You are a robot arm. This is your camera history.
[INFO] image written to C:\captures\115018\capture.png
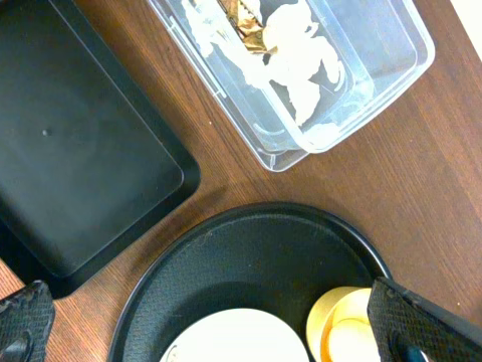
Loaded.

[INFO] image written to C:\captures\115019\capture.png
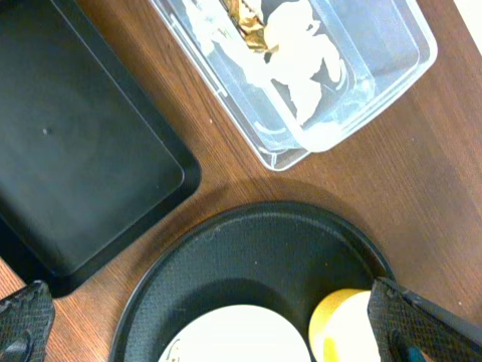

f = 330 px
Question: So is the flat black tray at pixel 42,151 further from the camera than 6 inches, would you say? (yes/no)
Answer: yes

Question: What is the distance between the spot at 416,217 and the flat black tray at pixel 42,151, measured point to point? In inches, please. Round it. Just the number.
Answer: 19

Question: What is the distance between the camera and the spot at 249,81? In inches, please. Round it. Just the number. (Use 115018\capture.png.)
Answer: 14

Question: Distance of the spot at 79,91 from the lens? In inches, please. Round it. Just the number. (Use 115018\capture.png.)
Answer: 12

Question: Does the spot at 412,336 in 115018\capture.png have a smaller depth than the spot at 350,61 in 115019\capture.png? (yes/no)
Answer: yes

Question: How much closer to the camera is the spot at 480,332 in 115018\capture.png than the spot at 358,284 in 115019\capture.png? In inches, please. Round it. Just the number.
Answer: 14

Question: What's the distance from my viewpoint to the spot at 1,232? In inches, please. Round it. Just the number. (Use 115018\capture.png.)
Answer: 11

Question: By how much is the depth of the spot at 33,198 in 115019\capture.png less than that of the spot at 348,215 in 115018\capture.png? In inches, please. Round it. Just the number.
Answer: 5

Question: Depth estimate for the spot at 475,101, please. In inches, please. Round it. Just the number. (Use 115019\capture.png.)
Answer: 20

